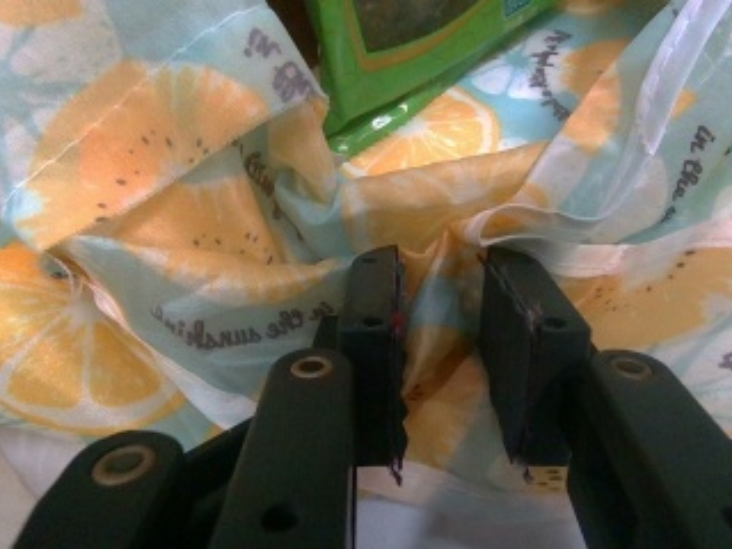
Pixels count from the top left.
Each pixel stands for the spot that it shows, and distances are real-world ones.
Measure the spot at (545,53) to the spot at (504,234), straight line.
Around 10.9 cm.
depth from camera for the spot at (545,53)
Around 16.7 cm.
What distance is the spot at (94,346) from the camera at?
Around 9.2 cm.
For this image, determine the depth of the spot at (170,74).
Around 8.1 cm.
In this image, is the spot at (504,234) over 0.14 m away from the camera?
No.
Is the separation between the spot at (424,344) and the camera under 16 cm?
Yes.
